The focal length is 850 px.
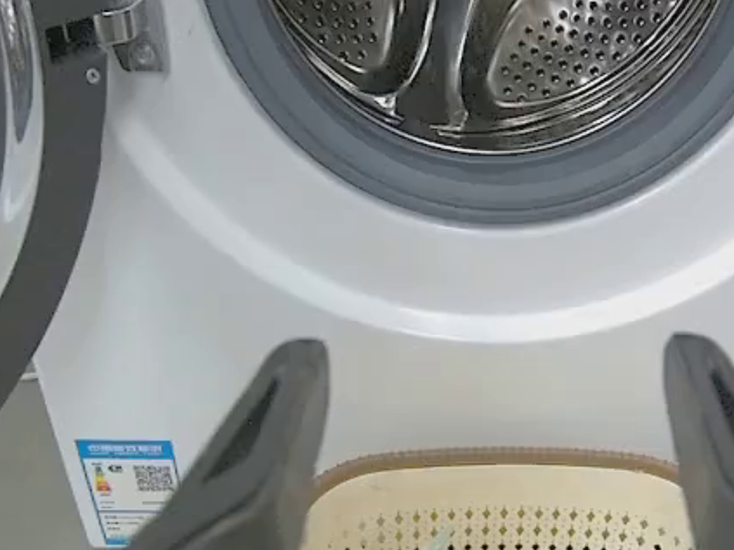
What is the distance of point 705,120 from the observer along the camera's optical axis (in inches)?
19.36

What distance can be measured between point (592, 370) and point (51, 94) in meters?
0.36

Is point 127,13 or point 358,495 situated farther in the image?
point 358,495

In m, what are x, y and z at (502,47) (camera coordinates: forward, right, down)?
(0.834, 0.132, -0.223)

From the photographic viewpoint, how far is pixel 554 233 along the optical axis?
1.764 ft

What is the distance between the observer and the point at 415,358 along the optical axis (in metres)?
0.57

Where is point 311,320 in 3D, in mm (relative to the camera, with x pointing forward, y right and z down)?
(563, -36, 31)

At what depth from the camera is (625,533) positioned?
23.25 inches

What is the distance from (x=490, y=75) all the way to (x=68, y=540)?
1.875 ft

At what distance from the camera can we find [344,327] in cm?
56.4

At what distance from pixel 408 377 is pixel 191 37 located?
0.25m

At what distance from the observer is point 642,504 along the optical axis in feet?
1.89

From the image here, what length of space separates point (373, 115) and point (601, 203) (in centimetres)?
15.4

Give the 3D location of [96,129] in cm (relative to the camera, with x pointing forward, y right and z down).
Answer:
(47.1, -13.8, -7.4)

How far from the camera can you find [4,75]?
12.83 inches

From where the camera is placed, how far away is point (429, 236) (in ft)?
1.80

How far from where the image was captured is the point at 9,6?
0.31 metres

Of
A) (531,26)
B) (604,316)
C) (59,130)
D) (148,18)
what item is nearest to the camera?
(59,130)

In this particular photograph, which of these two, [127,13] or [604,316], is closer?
[127,13]

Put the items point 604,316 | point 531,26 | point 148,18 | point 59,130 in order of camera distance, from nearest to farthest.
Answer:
point 59,130
point 148,18
point 604,316
point 531,26

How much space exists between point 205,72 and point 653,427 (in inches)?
14.91

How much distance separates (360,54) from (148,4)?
15.33 inches

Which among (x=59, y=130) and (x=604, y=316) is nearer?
(x=59, y=130)
